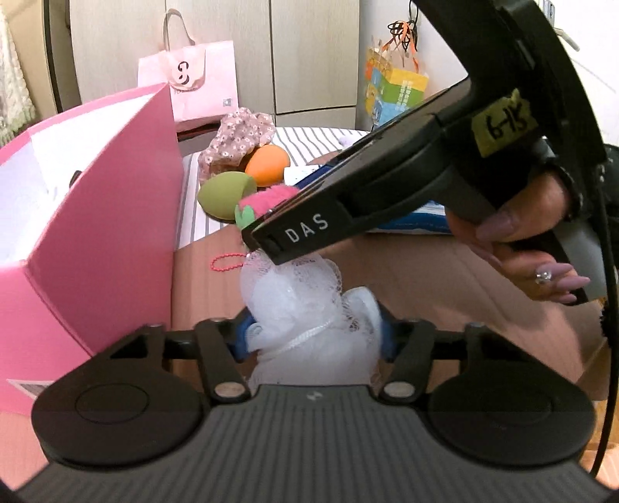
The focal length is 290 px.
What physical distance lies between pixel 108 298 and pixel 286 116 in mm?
1055

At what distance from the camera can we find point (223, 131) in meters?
0.228

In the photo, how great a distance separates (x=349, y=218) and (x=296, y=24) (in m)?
1.028

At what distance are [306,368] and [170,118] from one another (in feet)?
0.860

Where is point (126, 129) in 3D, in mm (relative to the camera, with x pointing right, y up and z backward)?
(-97, 57, -120)

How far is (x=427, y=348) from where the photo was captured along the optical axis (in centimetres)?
8.0

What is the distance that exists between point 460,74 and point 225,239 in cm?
66.2

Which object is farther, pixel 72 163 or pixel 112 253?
pixel 72 163

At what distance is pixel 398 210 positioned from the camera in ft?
0.275

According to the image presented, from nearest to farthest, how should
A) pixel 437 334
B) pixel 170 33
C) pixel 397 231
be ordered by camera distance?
1. pixel 437 334
2. pixel 397 231
3. pixel 170 33

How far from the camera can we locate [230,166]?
247mm

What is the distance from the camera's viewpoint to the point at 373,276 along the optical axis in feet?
0.628

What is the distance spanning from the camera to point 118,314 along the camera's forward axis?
3.49 inches

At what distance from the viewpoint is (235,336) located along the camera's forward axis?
9.7cm

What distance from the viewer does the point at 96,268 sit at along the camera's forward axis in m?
0.079

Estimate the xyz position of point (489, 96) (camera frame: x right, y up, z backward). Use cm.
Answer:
(5.3, 4.2, -6.6)

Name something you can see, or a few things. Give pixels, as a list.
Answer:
- white mesh bath puff (298, 306)

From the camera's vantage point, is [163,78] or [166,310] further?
[163,78]
